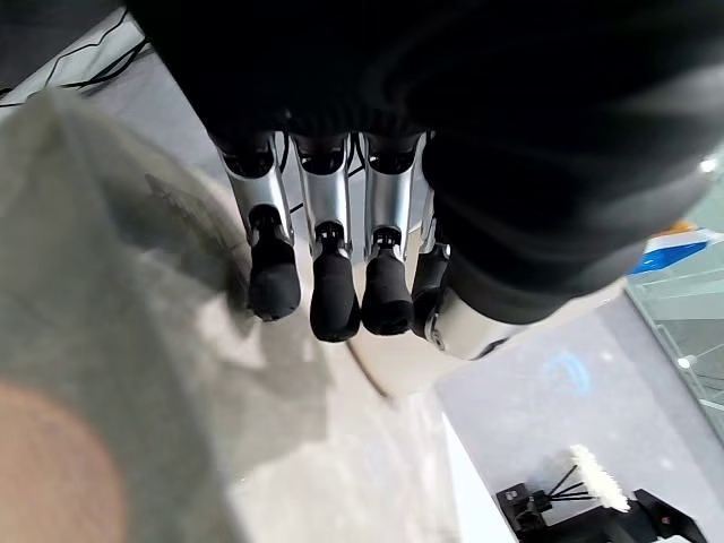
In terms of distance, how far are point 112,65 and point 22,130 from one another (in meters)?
0.684

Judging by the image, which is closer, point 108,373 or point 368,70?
point 368,70

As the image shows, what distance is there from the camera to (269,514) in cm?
9.6

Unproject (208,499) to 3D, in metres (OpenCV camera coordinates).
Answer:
(-0.037, 0.048, 0.083)

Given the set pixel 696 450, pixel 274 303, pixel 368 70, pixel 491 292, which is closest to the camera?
pixel 368 70

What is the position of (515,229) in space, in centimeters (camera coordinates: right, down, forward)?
(2.6, -1.1, 6.3)

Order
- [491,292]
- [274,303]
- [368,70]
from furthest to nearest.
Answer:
[274,303] > [491,292] > [368,70]

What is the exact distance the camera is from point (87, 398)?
0.088 metres

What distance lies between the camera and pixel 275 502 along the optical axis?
9.9cm

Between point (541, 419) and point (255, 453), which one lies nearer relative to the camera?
point (255, 453)

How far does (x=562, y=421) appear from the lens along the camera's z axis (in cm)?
51.7

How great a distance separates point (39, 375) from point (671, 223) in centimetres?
13.8

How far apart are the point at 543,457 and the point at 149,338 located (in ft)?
1.866

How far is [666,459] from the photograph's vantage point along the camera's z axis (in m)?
0.498

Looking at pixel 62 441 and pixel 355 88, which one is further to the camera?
pixel 62 441

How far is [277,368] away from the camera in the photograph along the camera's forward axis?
13.9cm

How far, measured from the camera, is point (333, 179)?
0.133m

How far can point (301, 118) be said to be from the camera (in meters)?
0.073

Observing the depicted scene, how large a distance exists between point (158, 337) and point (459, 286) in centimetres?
7.9

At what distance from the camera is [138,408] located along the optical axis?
0.088 metres

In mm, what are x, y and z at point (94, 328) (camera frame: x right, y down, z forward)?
(-71, 9, 93)

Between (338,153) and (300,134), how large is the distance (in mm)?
48

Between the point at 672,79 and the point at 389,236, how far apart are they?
0.346ft
